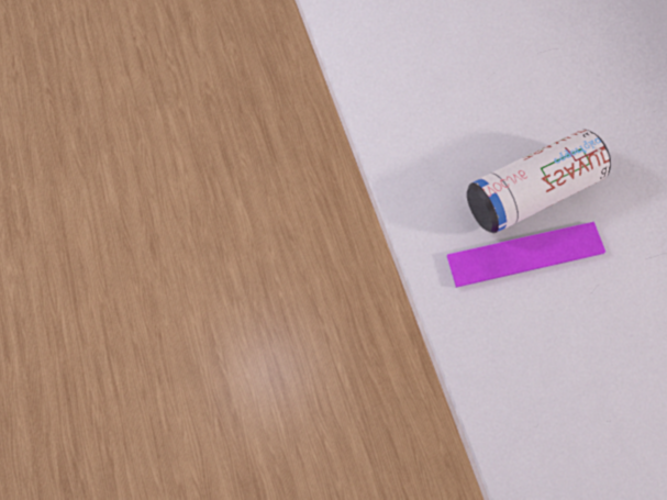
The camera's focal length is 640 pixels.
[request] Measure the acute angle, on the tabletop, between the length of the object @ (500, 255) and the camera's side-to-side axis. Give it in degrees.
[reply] About 12°
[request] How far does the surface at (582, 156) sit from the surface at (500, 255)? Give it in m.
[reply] About 0.120 m
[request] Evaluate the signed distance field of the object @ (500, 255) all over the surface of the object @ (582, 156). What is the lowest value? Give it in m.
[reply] About 0.011 m
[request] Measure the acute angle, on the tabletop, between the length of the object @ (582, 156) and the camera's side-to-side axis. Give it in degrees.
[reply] About 26°
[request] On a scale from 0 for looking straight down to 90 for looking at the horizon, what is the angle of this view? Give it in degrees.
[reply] About 20°
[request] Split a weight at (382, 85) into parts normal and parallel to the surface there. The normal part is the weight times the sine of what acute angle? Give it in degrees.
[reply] About 90°
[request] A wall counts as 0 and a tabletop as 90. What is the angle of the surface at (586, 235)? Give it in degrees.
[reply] About 90°
